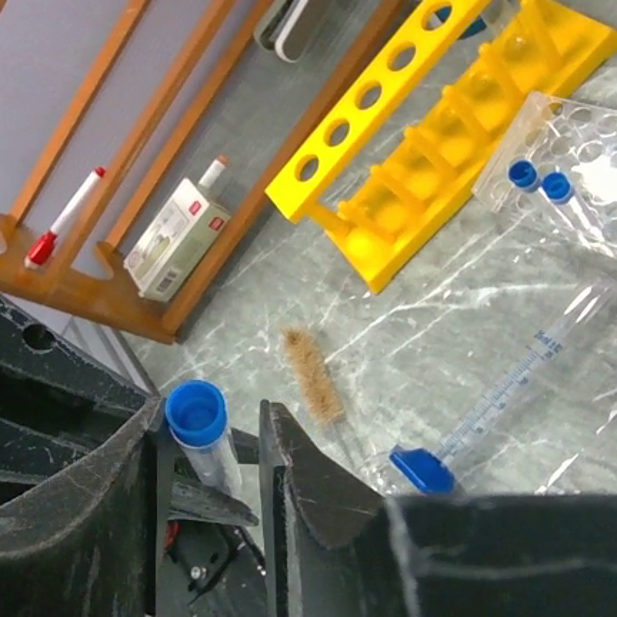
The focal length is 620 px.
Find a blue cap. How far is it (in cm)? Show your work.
Position in the image: (194, 407)
Opposite edges: (195, 380), (195, 446)
Apparent size = 446 - 380 = 66 px
True size ~ 1.5 cm
Distance from the camera = focal length * true size / apparent size = 620 * 1.5 / 66 = 14.1 cm
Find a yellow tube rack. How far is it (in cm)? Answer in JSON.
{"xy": [553, 44], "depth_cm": 41.1}
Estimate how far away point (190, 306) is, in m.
0.62
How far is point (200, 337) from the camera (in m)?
0.61
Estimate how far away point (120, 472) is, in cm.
9.5
